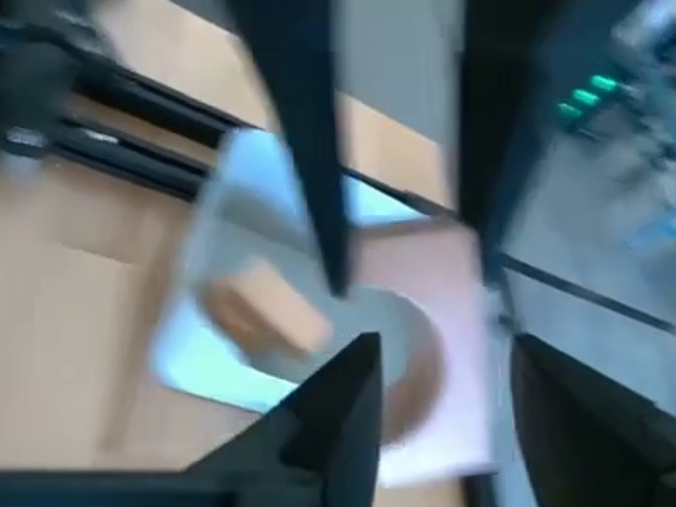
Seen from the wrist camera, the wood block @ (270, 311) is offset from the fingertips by eight centimetres left.
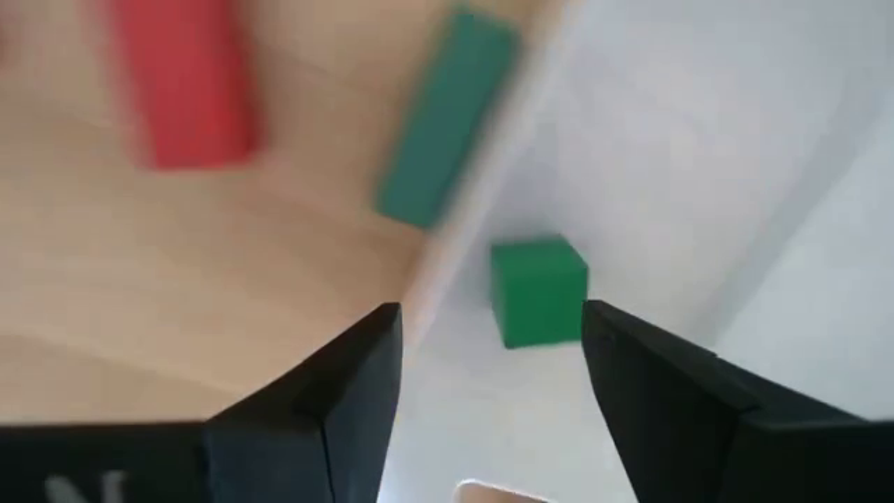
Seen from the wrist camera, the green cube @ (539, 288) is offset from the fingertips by two centimetres right.
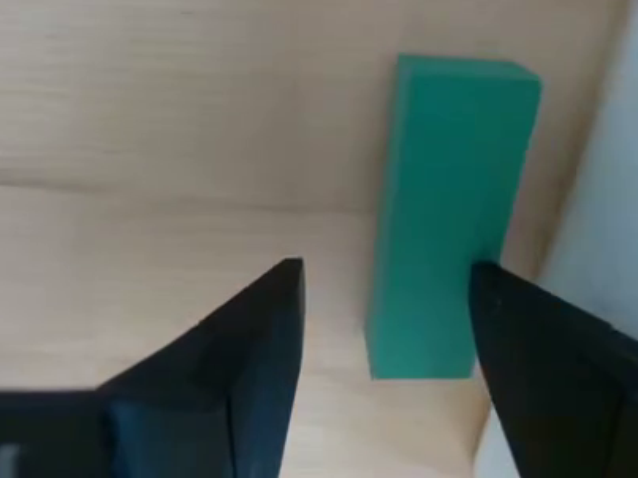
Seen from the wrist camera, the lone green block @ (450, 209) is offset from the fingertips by one centimetre right.
